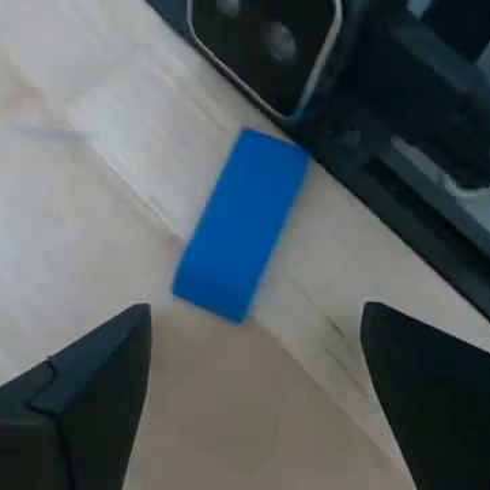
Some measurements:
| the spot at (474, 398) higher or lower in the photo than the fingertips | lower |
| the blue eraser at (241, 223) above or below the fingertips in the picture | above |
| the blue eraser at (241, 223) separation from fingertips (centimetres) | 2.8 |
